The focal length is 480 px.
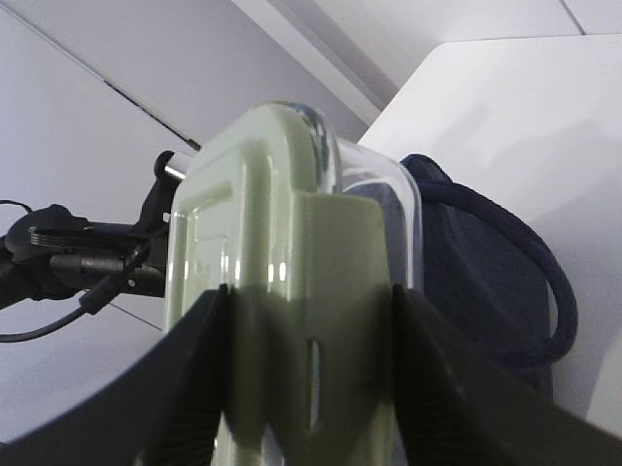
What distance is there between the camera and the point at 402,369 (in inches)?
3.97

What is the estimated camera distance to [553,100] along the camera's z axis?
21.78 inches

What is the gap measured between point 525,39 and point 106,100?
32.54 inches

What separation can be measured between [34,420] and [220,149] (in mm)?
1258

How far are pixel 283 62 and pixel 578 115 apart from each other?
0.862 meters

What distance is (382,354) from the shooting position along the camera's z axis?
0.110 metres

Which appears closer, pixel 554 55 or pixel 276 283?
pixel 276 283

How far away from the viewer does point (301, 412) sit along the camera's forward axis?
0.098m

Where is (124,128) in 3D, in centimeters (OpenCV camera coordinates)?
(-41.7, -19.2, 106.2)

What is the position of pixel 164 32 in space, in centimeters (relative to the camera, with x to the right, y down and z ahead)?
(-33.5, -41.3, 108.3)

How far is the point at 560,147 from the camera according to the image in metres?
0.504

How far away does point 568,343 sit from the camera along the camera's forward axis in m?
0.254

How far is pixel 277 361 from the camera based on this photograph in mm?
103

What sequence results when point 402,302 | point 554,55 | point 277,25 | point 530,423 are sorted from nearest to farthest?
point 530,423 < point 402,302 < point 554,55 < point 277,25

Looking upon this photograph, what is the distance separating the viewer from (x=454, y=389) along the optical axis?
2.90 inches

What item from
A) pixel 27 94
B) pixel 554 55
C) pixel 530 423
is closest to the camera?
pixel 530 423

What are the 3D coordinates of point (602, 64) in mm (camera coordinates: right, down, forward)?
(317, -166, 528)

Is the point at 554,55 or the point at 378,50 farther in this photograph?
the point at 378,50

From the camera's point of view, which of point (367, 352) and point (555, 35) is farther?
point (555, 35)

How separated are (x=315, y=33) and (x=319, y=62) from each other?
0.072 m

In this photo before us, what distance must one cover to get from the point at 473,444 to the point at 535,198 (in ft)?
1.562

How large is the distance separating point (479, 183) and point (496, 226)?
0.270 meters

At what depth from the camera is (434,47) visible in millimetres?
872
